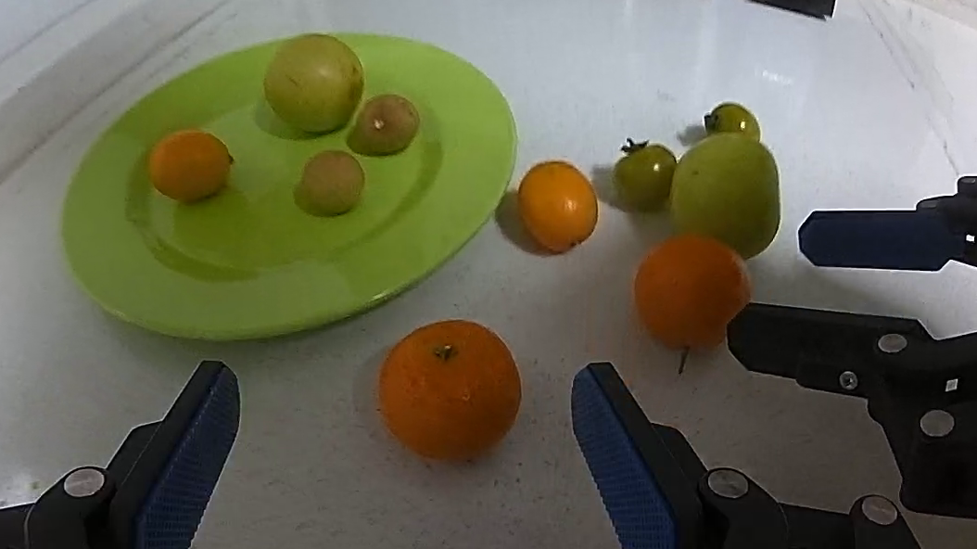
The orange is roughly 40 mm across.
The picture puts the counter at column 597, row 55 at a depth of 337 mm.
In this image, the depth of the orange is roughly 148 mm.
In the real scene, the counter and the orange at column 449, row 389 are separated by 265 mm, point to point.
